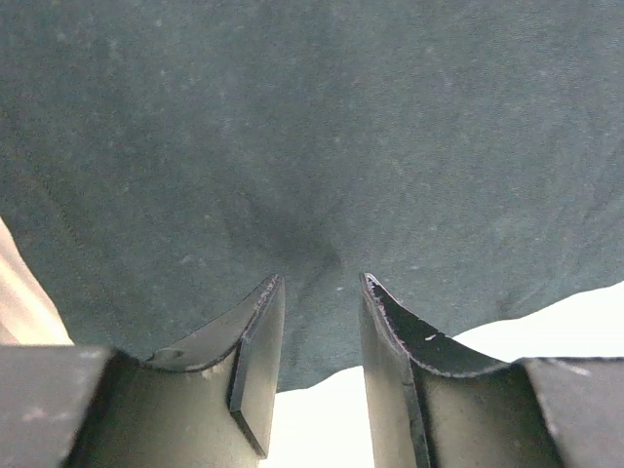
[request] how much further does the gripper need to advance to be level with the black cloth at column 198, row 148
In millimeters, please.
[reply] 36
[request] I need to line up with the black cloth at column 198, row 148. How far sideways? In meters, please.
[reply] left 0.046
